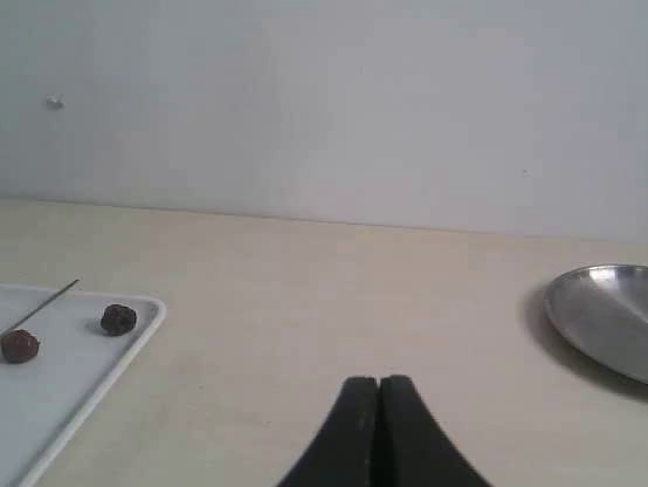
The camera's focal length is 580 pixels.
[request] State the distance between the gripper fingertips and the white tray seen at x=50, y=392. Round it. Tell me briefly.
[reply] The gap is 38 cm.
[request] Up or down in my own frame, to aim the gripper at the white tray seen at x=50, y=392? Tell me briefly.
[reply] Move the gripper down.
